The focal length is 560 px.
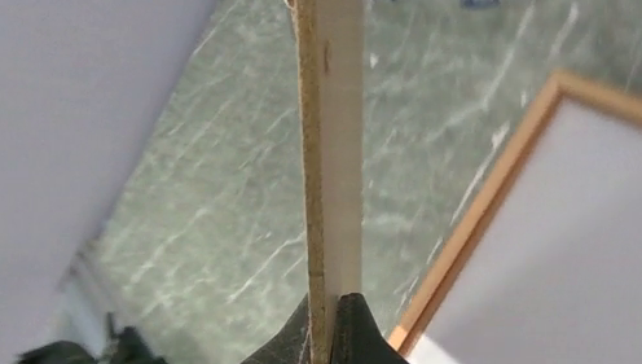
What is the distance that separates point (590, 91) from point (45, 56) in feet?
2.11

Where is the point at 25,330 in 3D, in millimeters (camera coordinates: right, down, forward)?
(-463, 235, 894)

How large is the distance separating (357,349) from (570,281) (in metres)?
0.37

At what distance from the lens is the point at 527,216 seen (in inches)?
17.65

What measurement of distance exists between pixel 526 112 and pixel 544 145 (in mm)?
37

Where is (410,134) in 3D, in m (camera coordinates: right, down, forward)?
(0.088, -0.046, 0.548)

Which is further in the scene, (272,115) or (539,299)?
(272,115)

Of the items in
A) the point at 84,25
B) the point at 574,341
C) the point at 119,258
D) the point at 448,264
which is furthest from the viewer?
the point at 119,258

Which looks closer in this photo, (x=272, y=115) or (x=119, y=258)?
(x=272, y=115)

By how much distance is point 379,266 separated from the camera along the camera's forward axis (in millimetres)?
530

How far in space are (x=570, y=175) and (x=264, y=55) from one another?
42.5 centimetres

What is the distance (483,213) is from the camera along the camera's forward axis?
1.516 ft

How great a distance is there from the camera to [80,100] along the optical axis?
79.3cm

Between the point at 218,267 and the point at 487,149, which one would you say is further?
the point at 218,267

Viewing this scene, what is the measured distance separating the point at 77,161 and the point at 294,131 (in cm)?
36.0

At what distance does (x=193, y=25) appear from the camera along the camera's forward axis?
0.84 m

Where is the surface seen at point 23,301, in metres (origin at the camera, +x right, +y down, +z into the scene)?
(-0.452, 0.183, 0.872)

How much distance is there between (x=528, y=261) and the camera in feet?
1.44

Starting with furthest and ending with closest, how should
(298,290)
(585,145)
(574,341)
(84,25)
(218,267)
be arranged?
(84,25) > (218,267) > (298,290) > (585,145) > (574,341)

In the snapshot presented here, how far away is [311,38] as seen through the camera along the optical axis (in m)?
0.10

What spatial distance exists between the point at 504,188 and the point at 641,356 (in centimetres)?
16.6

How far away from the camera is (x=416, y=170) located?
0.53m

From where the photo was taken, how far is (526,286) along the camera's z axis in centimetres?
43.4
